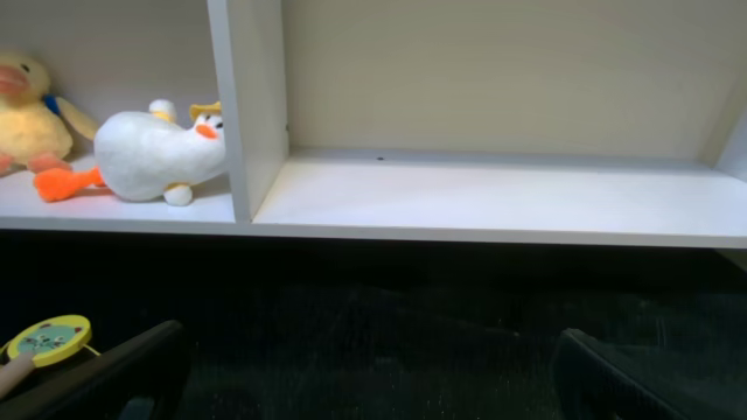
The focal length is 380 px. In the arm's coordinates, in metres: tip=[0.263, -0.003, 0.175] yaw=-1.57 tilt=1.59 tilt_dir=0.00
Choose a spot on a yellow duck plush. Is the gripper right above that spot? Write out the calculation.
Yellow duck plush: pixel (35, 134)
Spot straight below the gripper: below the image
Gap right in the image ≈ -0.342 m
Gap up in the image ≈ 0.290 m
Image right, in the arm's axes = (cos(yaw), sin(yaw)) = (cos(-1.57), sin(-1.57)) = (0.001, -1.000)
Image up, in the arm's axes = (-sin(yaw), cos(yaw)) = (1.000, 0.001)
Move = gap right * image right + gap up * image up = -0.342 * (0.001, -1.000) + 0.290 * (1.000, 0.001) = (0.290, 0.342) m
Target = tip + move = (0.263, -0.003) + (0.290, 0.342) = (0.553, 0.339) m
Distance to move = sqrt(0.290^2 + 0.342^2) = 0.448 m
Lined up (within 0.02 m)? 0.448 >= 0.02, so no
